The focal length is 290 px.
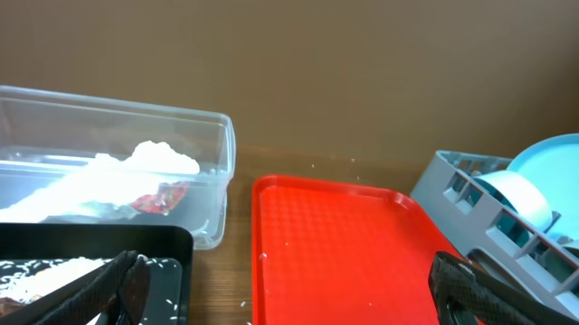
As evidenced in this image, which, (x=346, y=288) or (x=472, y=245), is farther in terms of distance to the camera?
(x=472, y=245)

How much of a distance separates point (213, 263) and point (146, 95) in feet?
1.190

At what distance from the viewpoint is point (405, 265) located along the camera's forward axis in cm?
39.8

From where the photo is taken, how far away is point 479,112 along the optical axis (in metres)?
0.683

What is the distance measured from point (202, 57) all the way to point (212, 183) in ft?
1.030

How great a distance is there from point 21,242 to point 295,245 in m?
0.289

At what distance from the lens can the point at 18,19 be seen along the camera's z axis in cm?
45.2

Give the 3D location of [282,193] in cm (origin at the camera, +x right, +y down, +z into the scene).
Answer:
(-1.2, 4.9, 48.5)

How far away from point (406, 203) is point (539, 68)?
469 millimetres

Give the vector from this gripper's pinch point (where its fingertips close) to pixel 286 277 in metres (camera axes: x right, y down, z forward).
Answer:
(-0.003, 0.098, 0.244)

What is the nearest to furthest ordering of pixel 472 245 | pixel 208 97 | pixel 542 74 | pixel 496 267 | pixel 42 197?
1. pixel 42 197
2. pixel 496 267
3. pixel 472 245
4. pixel 208 97
5. pixel 542 74

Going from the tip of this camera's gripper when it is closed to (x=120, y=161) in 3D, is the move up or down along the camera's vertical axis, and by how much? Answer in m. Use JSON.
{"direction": "up", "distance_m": 0.038}

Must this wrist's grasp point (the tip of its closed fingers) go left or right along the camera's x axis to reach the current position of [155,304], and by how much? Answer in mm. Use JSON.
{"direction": "left", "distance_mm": 128}

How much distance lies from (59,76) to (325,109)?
48.7cm

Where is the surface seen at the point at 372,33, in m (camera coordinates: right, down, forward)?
(0.157, -0.248, 0.556)

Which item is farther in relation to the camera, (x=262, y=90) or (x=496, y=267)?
(x=262, y=90)

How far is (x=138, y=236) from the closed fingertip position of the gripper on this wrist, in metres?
0.269

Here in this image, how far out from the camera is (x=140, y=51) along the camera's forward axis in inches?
19.83

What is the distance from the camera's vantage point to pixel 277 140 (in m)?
0.631

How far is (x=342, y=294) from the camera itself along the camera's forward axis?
336 millimetres

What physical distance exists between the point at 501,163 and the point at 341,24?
42.5cm

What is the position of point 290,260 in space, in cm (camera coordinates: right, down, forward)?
(0.1, 12.0, 36.3)

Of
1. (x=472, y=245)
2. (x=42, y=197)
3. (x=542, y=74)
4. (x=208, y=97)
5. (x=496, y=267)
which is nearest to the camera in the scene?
(x=42, y=197)

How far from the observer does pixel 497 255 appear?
1.307 ft

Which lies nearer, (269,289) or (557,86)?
(269,289)

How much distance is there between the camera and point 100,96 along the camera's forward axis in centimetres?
52.8

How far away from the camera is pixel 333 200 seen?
0.498 meters
